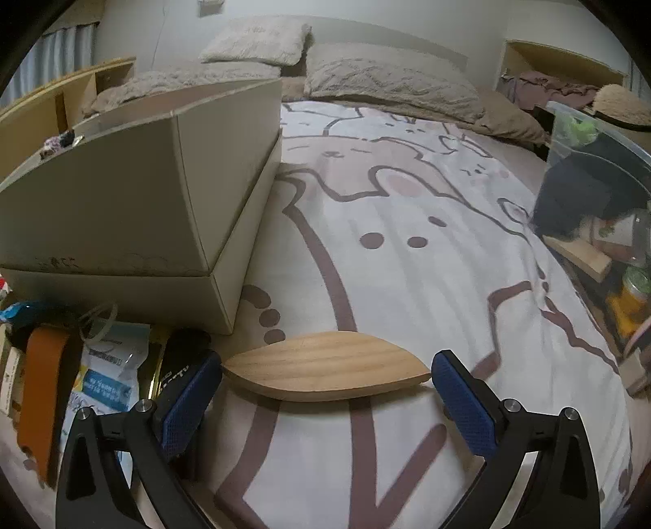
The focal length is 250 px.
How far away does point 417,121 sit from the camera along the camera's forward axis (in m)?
0.589

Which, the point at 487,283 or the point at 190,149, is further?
the point at 487,283

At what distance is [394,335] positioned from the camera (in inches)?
5.49

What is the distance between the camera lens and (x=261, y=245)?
18.4cm

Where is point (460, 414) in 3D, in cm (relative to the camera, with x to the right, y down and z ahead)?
(5.1, 5.2, 7.6)

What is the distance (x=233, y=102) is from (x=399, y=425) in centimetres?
17.5

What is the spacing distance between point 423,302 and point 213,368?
13.0 cm

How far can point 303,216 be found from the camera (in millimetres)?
212

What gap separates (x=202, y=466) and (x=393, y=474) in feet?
0.282

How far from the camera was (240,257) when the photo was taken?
0.146 m

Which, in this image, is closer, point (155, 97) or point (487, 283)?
point (487, 283)

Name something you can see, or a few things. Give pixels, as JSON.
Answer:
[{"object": "white-and-blue pouch", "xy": [108, 366]}]

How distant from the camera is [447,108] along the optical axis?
0.650m

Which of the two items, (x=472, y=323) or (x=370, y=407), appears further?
(x=472, y=323)

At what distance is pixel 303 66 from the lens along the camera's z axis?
69.9 centimetres

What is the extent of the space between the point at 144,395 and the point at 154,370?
0.052 ft

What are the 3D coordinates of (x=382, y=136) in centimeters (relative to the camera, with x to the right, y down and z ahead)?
(10.9, -28.8, 43.6)

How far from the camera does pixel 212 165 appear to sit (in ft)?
0.290
